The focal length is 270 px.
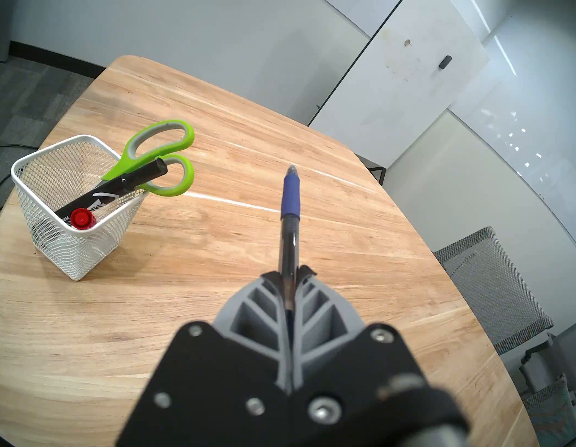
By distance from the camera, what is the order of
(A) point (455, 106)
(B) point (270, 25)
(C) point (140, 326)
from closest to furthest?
(C) point (140, 326) → (B) point (270, 25) → (A) point (455, 106)

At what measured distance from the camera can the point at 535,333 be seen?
727 millimetres

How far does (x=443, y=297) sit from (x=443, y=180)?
89.78 inches

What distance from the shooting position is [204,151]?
530mm

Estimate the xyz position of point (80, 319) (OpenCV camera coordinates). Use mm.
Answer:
(-205, 98, 237)

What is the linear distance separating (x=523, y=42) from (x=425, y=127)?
1.317 metres

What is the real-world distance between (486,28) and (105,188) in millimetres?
3490

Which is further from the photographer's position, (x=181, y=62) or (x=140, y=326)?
(x=181, y=62)

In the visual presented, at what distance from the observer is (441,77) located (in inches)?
83.71

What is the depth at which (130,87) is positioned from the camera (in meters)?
0.525

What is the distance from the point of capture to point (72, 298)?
24.3cm

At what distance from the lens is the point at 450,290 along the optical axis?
789 mm

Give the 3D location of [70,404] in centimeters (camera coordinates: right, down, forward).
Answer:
(-18.8, 16.0, 18.7)

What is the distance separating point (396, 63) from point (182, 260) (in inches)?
90.72

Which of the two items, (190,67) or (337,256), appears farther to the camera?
(190,67)

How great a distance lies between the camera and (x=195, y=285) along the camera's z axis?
0.339 meters

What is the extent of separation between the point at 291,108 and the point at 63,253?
2398 millimetres

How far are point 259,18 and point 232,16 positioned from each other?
197 mm

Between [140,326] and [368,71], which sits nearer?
[140,326]

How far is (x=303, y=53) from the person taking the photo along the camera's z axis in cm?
197.1

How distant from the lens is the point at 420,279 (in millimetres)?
715

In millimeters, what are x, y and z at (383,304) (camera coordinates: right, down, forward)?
(196, 168, 543)

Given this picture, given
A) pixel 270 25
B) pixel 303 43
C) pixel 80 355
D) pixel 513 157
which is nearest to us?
pixel 80 355
